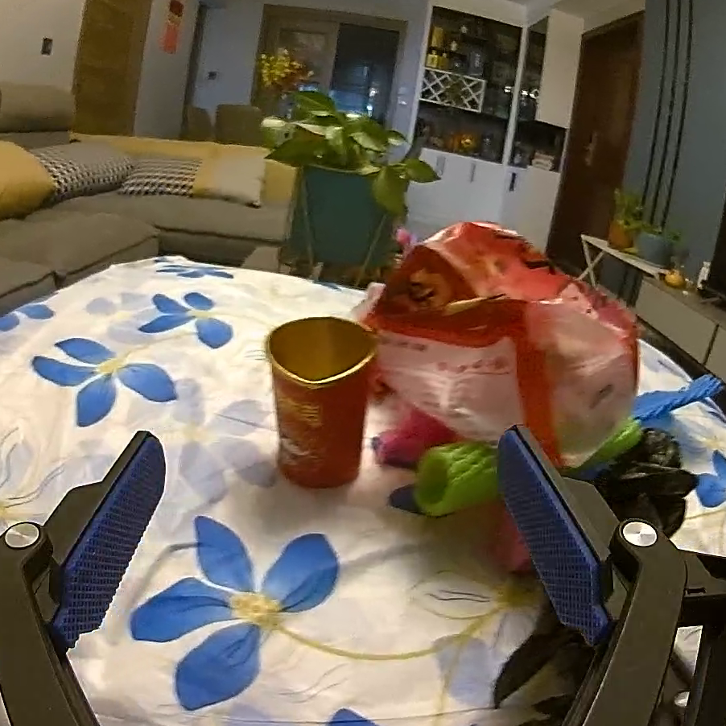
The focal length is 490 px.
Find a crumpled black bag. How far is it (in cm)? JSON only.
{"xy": [651, 474], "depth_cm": 20.5}
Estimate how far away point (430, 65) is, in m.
4.444
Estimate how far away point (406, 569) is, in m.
0.212
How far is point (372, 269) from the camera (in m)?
0.785
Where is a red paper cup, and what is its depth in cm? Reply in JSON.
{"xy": [321, 410], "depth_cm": 23.5}
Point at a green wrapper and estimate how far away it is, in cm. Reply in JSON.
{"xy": [458, 478], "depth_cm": 20.7}
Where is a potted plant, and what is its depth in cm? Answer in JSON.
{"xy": [353, 176], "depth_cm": 69.2}
